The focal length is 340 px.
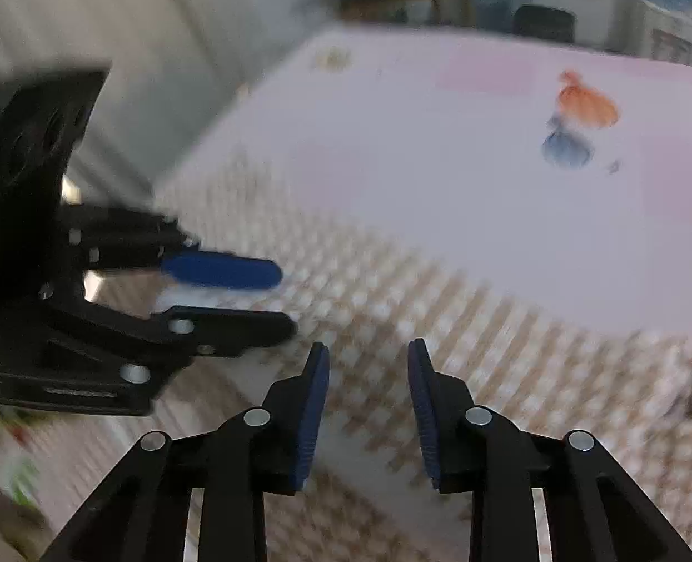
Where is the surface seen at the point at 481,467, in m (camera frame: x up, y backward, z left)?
(-0.041, -0.064, -0.029)

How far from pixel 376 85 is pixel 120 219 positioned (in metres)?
0.267

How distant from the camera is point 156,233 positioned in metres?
0.149

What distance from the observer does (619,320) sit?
0.129 meters

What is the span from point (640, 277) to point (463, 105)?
0.196 meters

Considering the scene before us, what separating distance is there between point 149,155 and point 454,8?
1.367 metres

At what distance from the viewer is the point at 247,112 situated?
1.117 feet

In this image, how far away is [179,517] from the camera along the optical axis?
55 millimetres

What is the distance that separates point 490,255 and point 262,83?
357 mm

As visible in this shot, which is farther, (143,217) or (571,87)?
(571,87)

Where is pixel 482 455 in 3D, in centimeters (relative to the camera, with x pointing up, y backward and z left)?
(-4.0, -6.6, -3.0)

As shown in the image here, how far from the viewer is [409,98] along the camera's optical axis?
27.2cm

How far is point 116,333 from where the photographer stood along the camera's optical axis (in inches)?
3.48

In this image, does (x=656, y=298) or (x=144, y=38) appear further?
(x=144, y=38)

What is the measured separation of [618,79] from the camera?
0.709ft

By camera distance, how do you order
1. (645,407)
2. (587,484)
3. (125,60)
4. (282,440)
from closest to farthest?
(587,484)
(282,440)
(645,407)
(125,60)

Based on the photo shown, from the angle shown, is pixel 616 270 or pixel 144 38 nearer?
pixel 616 270

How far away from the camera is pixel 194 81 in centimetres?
114.4

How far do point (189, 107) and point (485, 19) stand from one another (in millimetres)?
1265

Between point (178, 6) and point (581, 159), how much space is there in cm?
148.5

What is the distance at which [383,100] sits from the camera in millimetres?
280

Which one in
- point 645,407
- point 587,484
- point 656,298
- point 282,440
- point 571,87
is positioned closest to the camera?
point 587,484

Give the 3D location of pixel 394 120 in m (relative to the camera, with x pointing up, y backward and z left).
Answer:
(0.133, -0.261, -0.039)
